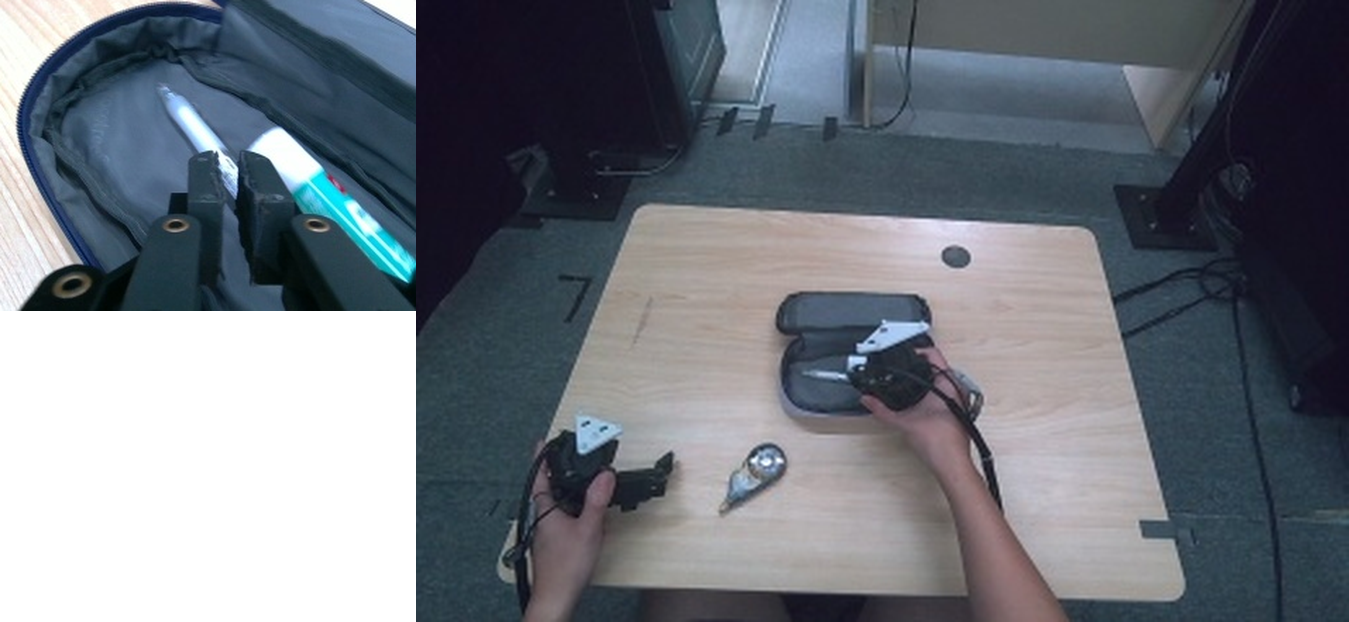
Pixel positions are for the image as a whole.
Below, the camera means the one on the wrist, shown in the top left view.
[INFO] camera-to-silver pen seen at [186, 120] distance: 15.6 centimeters.
[INFO] camera range to the surface at [118, 20]: 14.7 centimeters.
[INFO] Euclidean the silver pen seen at [186, 120]–the surface at [92, 54]: 5.5 centimeters.
[INFO] the surface at [266, 34] distance from viewpoint: 14.8 centimeters.
